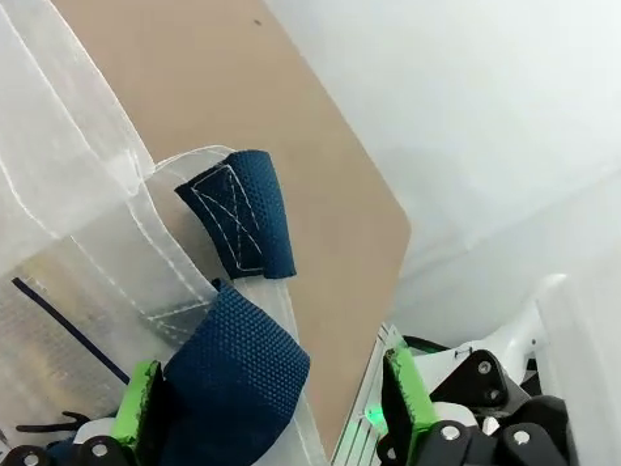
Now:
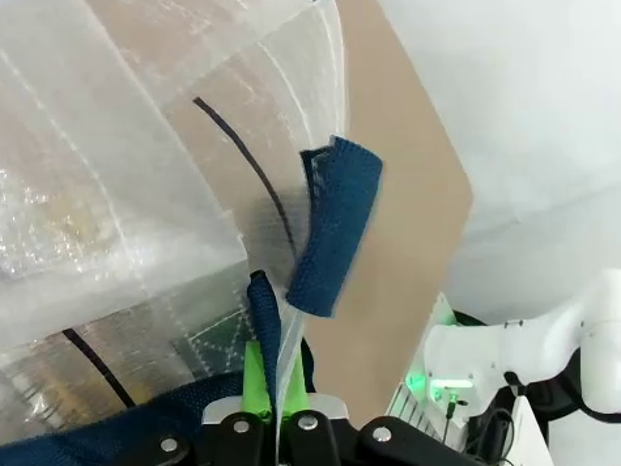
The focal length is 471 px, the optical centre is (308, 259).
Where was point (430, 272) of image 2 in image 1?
[373, 305]
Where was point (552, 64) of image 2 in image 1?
[480, 94]
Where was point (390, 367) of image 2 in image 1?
[340, 397]
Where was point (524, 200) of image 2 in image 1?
[470, 230]
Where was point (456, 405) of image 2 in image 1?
hidden
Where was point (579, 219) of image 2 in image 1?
[526, 240]
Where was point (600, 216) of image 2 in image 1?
[547, 234]
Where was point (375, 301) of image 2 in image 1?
[319, 335]
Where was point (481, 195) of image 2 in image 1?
[427, 230]
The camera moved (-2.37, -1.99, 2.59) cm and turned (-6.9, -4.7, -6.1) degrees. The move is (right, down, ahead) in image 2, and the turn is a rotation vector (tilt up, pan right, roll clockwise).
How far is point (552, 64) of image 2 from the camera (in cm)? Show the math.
In image 1: (480, 94)
Lens distortion: too large to triangulate
Estimated depth ≈ 105.0 cm
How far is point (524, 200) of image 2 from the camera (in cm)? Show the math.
In image 1: (470, 230)
Lens distortion: too large to triangulate
Estimated depth ≈ 136.4 cm
